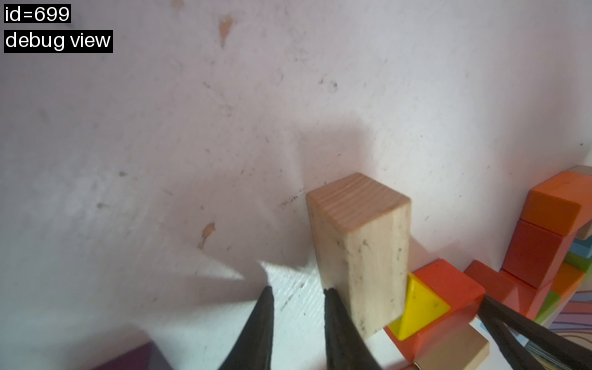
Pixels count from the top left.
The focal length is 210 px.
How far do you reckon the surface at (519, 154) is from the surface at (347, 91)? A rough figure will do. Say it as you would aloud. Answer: Sixteen centimetres.
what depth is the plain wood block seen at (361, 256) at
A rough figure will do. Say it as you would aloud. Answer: Seven centimetres.
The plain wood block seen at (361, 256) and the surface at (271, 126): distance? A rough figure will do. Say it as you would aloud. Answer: Five centimetres.
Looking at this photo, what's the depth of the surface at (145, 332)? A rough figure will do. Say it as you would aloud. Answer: Eight centimetres.
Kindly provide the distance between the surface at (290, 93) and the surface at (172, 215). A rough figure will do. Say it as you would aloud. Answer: Six centimetres.
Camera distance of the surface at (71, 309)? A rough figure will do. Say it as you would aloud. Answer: Seven centimetres.
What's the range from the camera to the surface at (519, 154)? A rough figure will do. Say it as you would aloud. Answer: Fifteen centimetres.
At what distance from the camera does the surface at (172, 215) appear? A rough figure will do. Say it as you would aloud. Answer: Seven centimetres.
